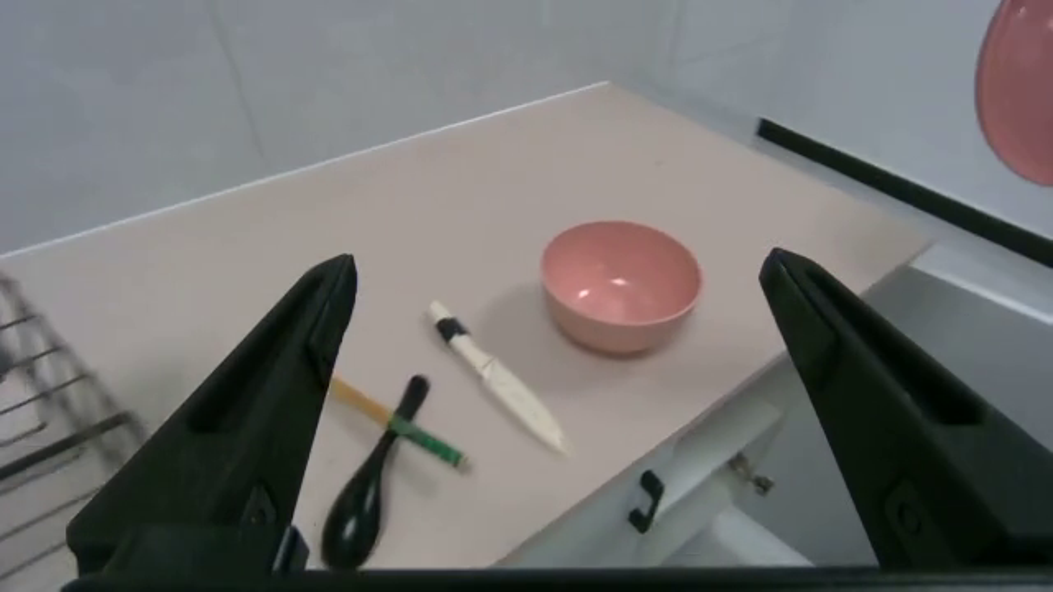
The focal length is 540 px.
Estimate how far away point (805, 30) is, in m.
1.150
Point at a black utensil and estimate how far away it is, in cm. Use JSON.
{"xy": [352, 523], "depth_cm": 35.6}
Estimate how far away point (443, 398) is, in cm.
46.2
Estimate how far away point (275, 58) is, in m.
0.639
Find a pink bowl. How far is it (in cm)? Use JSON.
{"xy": [619, 270], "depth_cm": 55.0}
